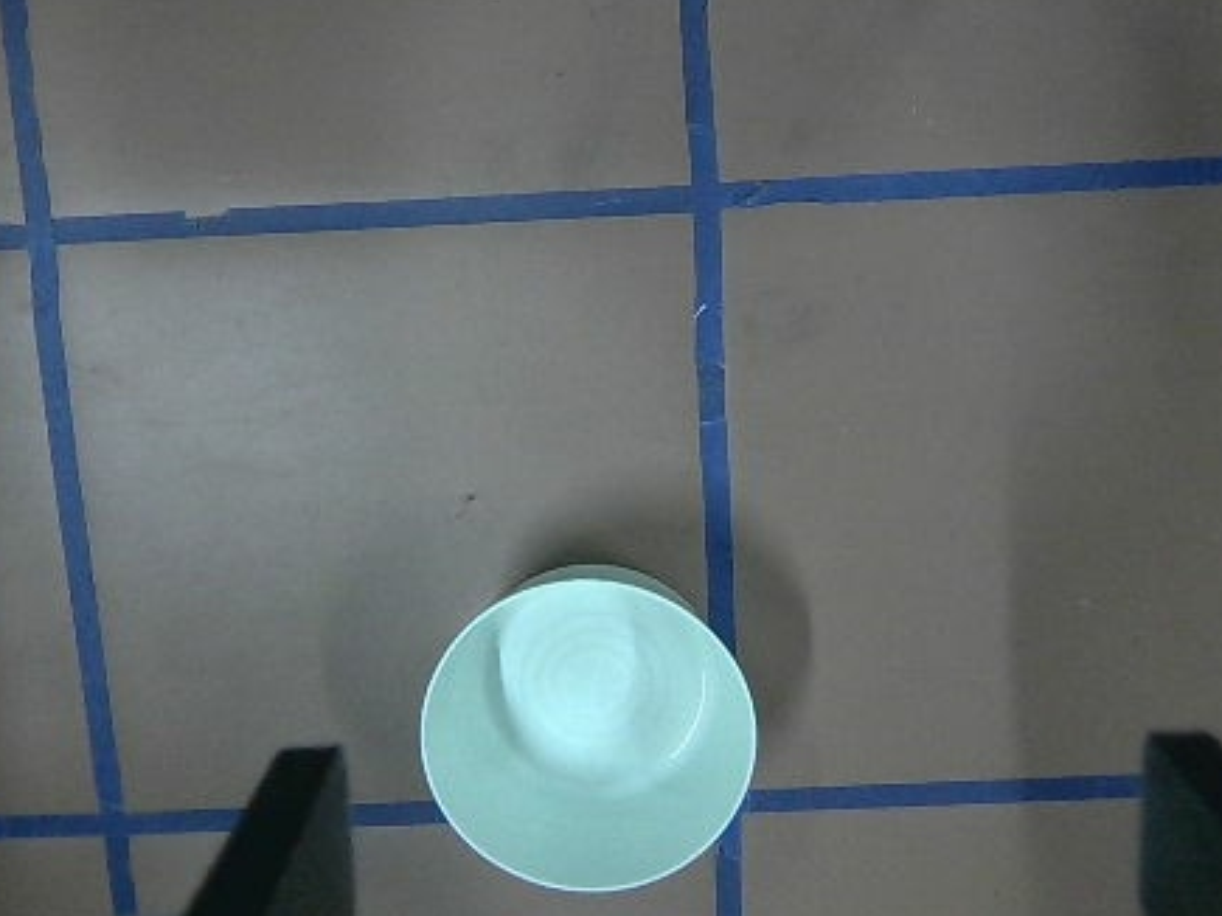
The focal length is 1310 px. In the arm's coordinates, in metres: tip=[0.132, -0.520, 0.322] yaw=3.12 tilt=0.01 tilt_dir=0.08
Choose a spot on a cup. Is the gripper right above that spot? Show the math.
Cup: pixel (588, 712)
Where the gripper would land: (692, 365)
Offset right in the image: about -0.042 m
Offset up in the image: about -0.137 m
Image right, in the arm's axes = (cos(yaw), sin(yaw)) = (cos(3.12), sin(3.12)) = (-1.000, 0.022)
Image up, in the arm's axes = (-sin(yaw), cos(yaw)) = (-0.022, -1.000)
Move = offset right * image right + offset up * image up = -0.042 * (-1.000, 0.022) + (-0.137) * (-0.022, -1.000) = (0.045, 0.136) m
New position = tip + move = (0.132, -0.520) + (0.045, 0.136) = (0.177, -0.384) m
Distance to move = sqrt(0.045^2 + 0.136^2) = 0.143 m
Lined up (within 0.02 m)? 0.143 >= 0.02, so no
